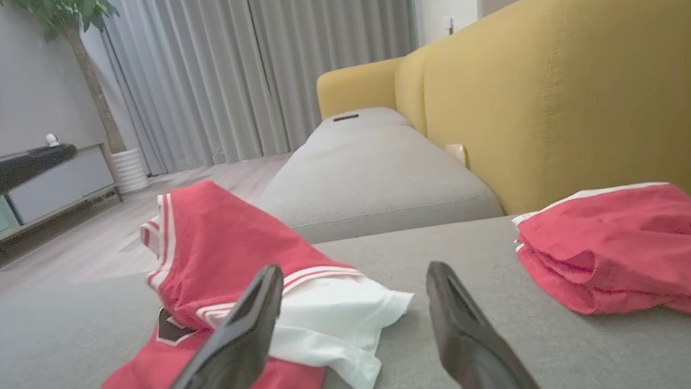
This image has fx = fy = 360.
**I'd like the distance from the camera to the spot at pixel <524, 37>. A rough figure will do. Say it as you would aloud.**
Six hundred thirty-one millimetres.

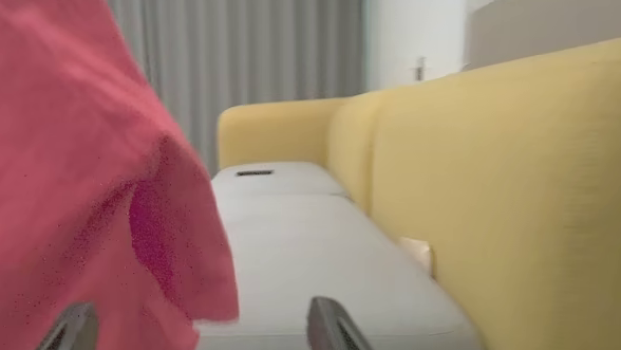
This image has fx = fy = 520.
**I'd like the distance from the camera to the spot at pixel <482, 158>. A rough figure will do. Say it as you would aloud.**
Eight hundred forty-eight millimetres.

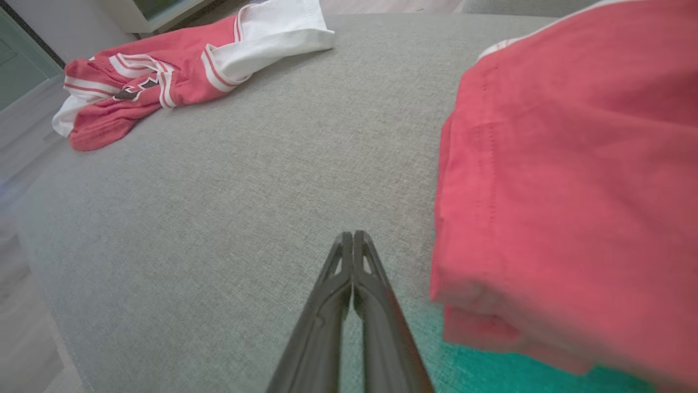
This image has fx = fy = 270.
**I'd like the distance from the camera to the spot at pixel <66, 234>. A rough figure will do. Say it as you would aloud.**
Two hundred forty millimetres.

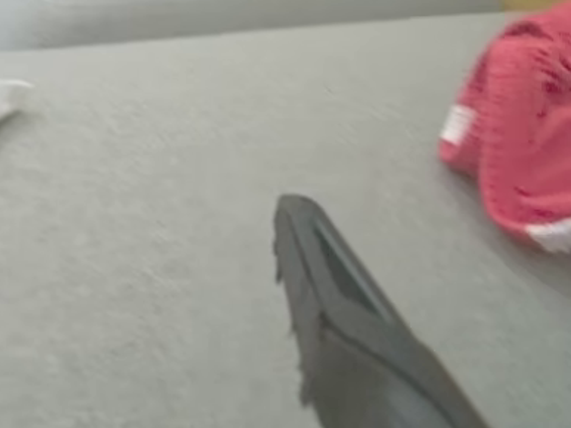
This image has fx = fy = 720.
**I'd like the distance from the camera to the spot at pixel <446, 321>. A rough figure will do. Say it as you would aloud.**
Two hundred eighty-eight millimetres.

